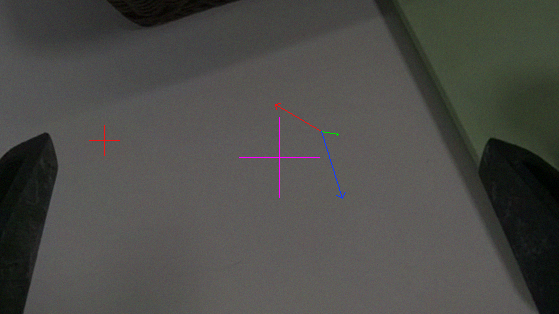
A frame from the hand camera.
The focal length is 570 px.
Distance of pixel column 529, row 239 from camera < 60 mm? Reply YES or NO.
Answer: NO
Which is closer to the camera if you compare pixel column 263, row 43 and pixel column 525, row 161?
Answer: pixel column 525, row 161
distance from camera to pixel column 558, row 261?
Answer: 97 mm
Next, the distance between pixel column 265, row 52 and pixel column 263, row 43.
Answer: 8 mm
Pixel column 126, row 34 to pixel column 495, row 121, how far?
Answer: 244 mm
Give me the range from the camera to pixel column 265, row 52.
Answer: 378 mm
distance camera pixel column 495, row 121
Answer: 350 mm
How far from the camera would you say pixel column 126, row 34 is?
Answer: 389 mm
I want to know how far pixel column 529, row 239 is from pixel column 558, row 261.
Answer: 10 mm
